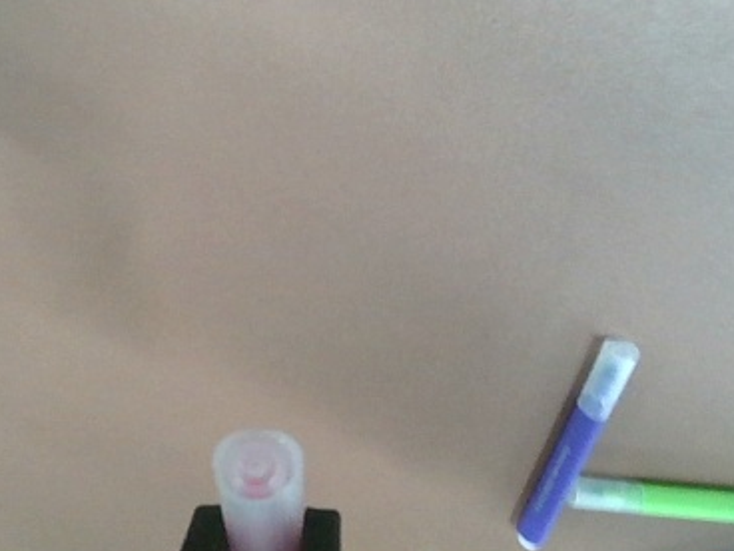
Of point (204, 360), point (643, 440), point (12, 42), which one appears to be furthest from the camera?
point (643, 440)

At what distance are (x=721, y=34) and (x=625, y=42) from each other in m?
0.031

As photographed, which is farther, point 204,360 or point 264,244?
point 204,360

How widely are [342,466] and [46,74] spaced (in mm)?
223

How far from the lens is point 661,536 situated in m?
0.420

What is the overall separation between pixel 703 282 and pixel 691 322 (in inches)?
0.83

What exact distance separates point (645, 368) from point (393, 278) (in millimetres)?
124

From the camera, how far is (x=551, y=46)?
26.5 centimetres

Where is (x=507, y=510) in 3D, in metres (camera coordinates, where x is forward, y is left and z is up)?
(0.401, -0.072, -0.121)

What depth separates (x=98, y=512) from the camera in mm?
387

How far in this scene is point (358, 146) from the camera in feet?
0.924

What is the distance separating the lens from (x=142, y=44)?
25.5cm

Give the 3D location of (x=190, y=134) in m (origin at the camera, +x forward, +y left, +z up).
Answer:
(0.275, 0.064, 0.050)

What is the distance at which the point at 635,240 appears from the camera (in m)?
0.311

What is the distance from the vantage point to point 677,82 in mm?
275

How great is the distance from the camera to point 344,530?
0.404 m

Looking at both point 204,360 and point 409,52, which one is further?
point 204,360

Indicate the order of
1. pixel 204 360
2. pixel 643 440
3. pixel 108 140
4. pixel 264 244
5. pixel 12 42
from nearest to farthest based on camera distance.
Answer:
pixel 12 42 < pixel 108 140 < pixel 264 244 < pixel 204 360 < pixel 643 440

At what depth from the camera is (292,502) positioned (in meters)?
0.136

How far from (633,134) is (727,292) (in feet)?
0.293

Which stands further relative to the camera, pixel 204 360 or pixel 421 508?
pixel 421 508

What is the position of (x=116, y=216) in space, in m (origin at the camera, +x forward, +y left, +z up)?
(0.291, 0.096, 0.023)

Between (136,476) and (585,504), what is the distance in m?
0.222
